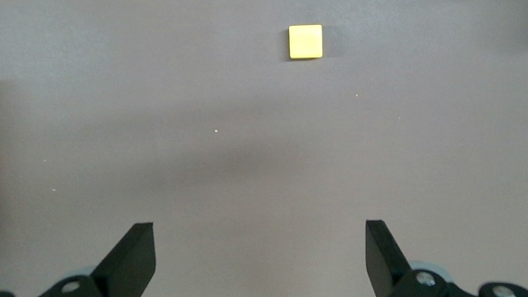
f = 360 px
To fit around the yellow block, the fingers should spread 2.0 inches.
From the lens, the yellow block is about 21.7 inches away.
